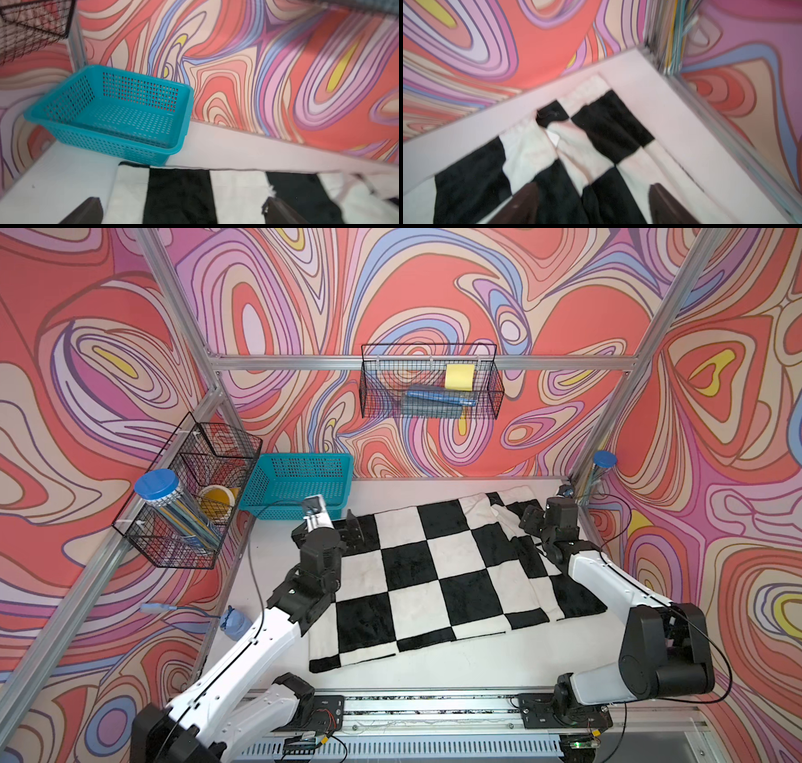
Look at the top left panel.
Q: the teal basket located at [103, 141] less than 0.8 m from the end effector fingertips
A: Yes
